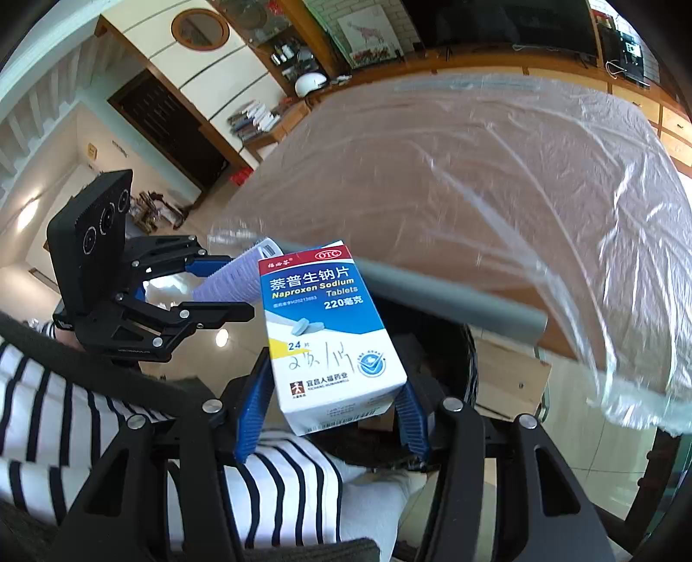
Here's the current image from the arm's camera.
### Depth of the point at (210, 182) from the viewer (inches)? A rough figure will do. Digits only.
121

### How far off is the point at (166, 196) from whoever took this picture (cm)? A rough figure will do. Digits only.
295

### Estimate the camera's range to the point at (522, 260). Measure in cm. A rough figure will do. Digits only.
15

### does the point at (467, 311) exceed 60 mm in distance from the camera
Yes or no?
yes

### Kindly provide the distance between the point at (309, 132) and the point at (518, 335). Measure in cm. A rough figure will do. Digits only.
47

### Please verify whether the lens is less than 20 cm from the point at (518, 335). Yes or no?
yes

